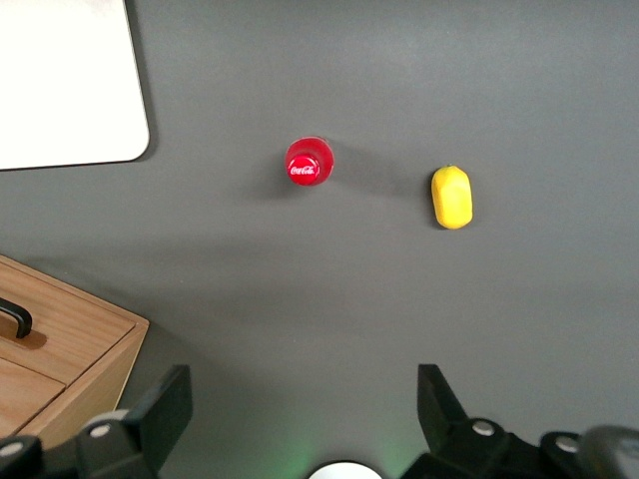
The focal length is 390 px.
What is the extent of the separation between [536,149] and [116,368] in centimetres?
62.6

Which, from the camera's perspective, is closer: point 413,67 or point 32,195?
point 413,67

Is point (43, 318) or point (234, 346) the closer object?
point (43, 318)

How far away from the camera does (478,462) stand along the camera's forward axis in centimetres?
8.1

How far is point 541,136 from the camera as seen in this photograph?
493 millimetres

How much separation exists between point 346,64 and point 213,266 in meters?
0.327

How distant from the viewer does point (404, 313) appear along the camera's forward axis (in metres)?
0.567

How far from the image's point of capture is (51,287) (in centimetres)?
54.1

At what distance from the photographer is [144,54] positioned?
1.559 feet

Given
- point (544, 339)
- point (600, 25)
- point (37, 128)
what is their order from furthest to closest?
point (544, 339)
point (37, 128)
point (600, 25)

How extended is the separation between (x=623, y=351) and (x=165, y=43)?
77.9 cm

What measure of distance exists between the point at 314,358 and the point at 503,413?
1.049 feet

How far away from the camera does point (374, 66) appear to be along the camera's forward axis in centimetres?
47.4

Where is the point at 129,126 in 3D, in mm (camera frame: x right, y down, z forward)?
(-253, -148, 497)

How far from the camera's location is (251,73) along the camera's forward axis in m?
0.479

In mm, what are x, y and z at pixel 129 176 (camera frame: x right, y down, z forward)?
(-264, -87, 519)

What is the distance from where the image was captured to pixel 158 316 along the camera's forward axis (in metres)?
0.578

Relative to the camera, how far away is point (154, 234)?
54.1cm

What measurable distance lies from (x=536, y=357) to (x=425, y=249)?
0.251 m

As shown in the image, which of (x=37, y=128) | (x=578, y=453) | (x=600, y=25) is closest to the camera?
(x=578, y=453)

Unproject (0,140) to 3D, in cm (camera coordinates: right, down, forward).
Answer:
(-43.1, -13.3, 50.8)

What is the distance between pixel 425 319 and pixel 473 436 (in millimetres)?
496

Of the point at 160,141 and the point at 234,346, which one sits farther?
the point at 234,346
